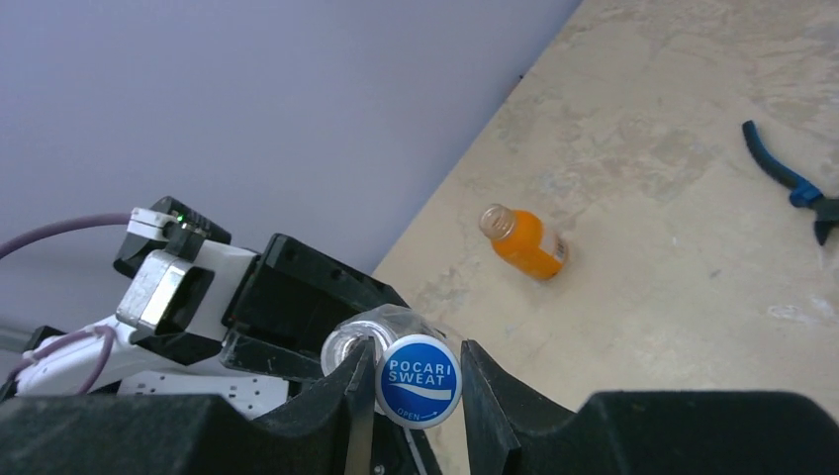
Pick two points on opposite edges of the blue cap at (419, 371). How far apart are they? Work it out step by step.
Real span ≈ 2.6 cm
Edges: (419, 334), (419, 428)
Apparent span = 428 - 334 = 94 px
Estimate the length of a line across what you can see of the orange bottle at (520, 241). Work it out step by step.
Real span ≈ 6.0 cm
Edges: (506, 260), (539, 219)
Apparent span = sqrt((539 - 506)^2 + (260 - 219)^2) = 53 px
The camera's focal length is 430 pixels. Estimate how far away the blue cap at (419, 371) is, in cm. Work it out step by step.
Distance = focal length * real span / apparent span = 430 * 2.6 / 94 = 11.9 cm
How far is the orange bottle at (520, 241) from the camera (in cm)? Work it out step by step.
Distance = focal length * real span / apparent span = 430 * 6.0 / 53 = 48.7 cm
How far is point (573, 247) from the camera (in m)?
0.53
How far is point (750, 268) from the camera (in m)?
0.38
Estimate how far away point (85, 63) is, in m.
0.56
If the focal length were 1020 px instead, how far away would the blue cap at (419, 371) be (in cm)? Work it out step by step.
Distance = focal length * real span / apparent span = 1020 * 2.6 / 94 = 28.2 cm
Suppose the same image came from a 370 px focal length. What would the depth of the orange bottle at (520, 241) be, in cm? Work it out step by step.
Distance = focal length * real span / apparent span = 370 * 6.0 / 53 = 41.9 cm
